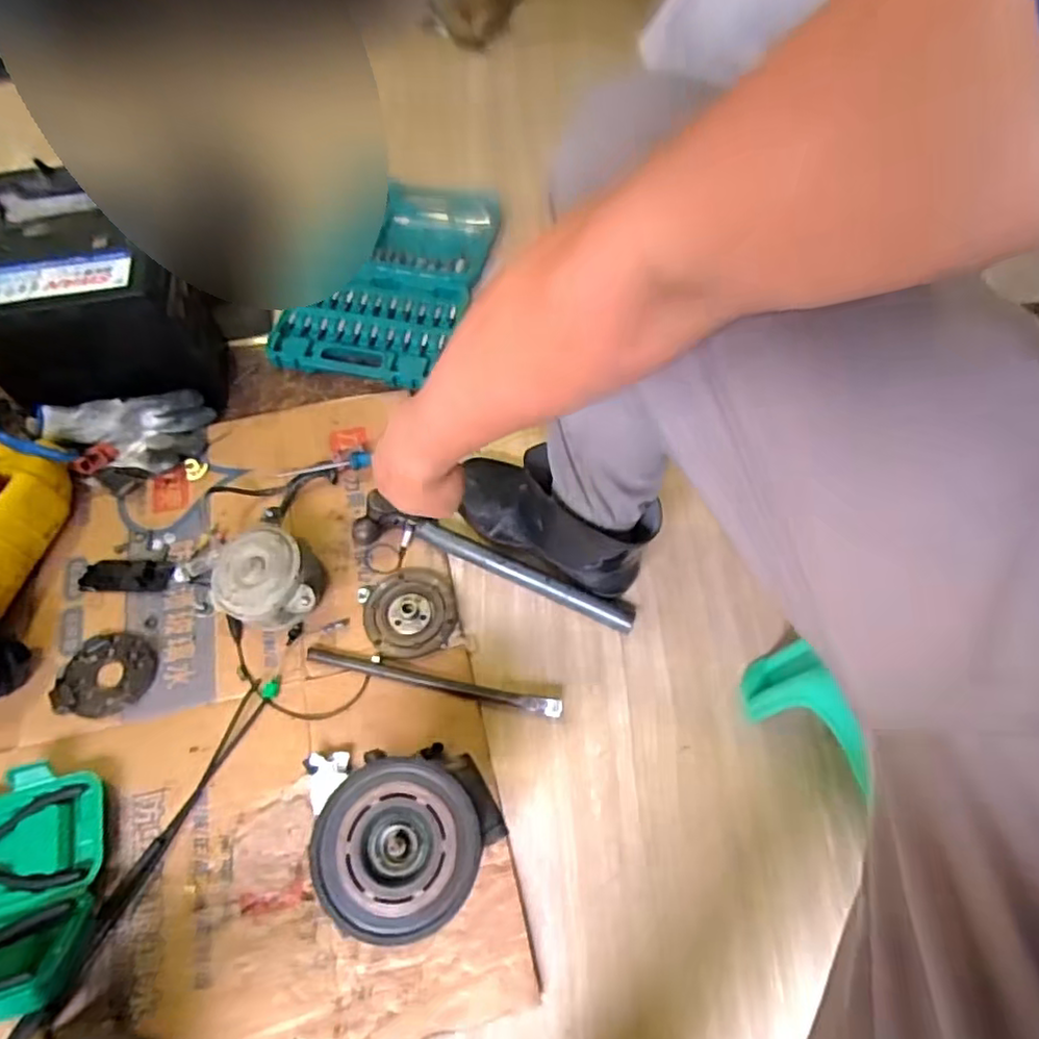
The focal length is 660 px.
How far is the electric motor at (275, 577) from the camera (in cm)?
70.8
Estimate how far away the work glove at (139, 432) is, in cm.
80.8
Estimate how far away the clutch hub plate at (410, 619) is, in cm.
72.5
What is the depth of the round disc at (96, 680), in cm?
69.4
